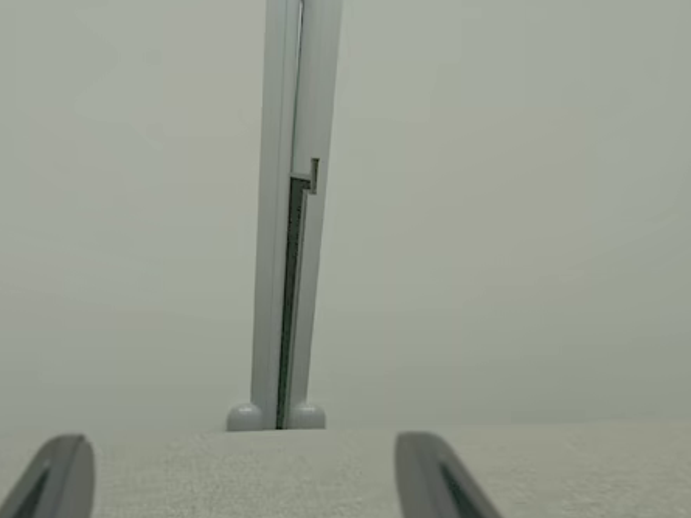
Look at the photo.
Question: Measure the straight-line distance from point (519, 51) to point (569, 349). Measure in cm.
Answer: 32.8 cm.

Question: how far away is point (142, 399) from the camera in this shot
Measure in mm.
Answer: 782 mm.

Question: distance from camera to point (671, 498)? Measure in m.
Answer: 0.428 m.

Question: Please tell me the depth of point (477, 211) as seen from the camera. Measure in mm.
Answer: 829 mm.

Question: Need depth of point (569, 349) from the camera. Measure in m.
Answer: 0.895 m.

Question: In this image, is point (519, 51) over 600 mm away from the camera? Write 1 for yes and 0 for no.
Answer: 1

